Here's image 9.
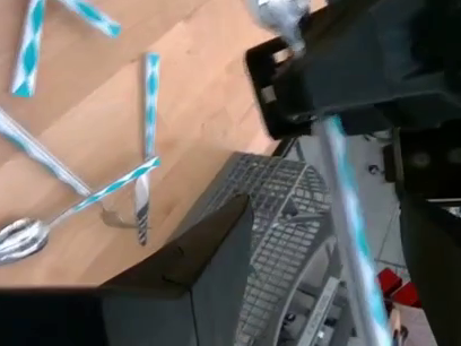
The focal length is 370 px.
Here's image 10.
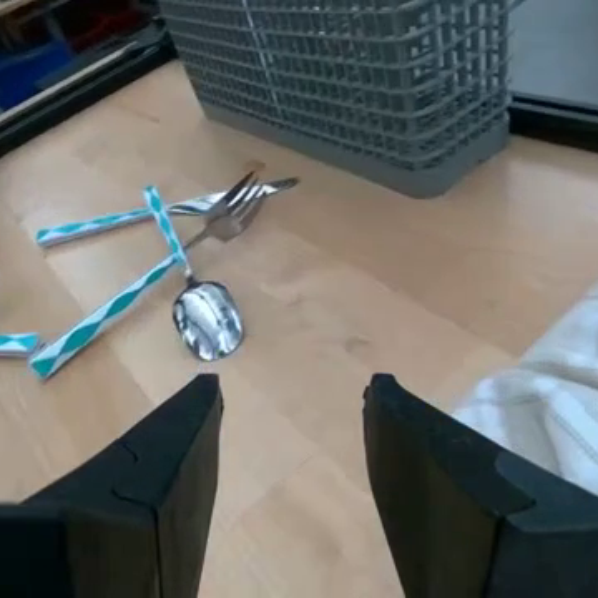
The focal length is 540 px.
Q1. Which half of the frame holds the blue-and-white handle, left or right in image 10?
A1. left

